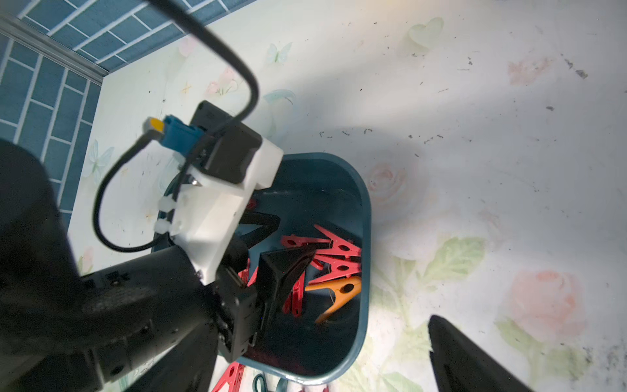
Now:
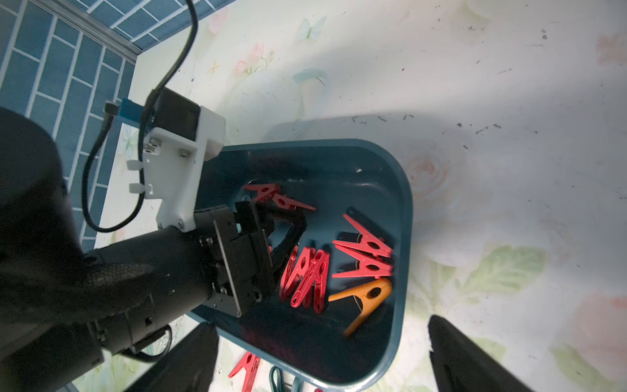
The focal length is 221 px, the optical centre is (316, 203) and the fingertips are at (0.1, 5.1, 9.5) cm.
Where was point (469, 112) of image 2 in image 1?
[417, 126]
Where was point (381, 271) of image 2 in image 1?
[351, 269]
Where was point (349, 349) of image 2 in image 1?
[323, 343]
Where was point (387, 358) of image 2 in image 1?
[356, 345]
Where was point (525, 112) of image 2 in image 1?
[461, 124]
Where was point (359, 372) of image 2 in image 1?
[332, 363]
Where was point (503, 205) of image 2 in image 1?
[449, 203]
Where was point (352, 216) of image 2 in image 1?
[322, 225]
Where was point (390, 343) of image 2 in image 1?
[358, 331]
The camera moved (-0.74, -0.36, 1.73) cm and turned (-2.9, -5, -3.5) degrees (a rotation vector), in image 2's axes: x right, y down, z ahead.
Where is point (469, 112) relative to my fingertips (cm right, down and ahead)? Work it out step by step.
Same point in image 1: (417, 126)
Lens distortion: small
With the camera's turn undone = (417, 126) rotated by (2.9, 5, 3.5) degrees = (449, 117)
Shift in x = 449 - 469 = -20 px
Pixels from centre = 449 - 316 = 133 px
Depth = (focal length × move right - pixels from centre × move ahead) / shift = (221 × (-0.74) - 133 × 1.73) / (-20) = (-163.54 - 230.09) / (-20) = -393.63 / (-20) = 19.7 cm
Right of the camera ≈ 13.7 cm
Down from the camera ≈ -7.6 cm
From the fingertips = (right, down, depth) - fingertips = (13.7, -7.6, 19.7) - (0.1, 5.1, 9.5) = (13.6, -12.7, 10.2) cm
Between the fingers? no
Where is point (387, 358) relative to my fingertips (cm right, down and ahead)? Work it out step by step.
Same point in image 1: (356, 345)
Lens distortion: small
With the camera's turn undone = (356, 345) rotated by (2.9, 5, 3.5) degrees = (366, 335)
Shift in y = 335 - 358 = -23 px
Pixels from centre = 335 - 203 = 132 px
Depth = (focal length × move down - pixels from centre × move ahead) / shift = (221 × (-0.36) - 132 × 1.73) / (-23) = (-79.56 - 228.36) / (-23) = -307.92 / (-23) = 13.4 cm
Right of the camera ≈ 4.3 cm
Down from the camera ≈ 8.8 cm
From the fingertips = (right, down, depth) - fingertips = (4.3, 8.8, 13.4) - (0.1, 5.1, 9.5) = (4.2, 3.7, 3.9) cm
Between the fingers? no
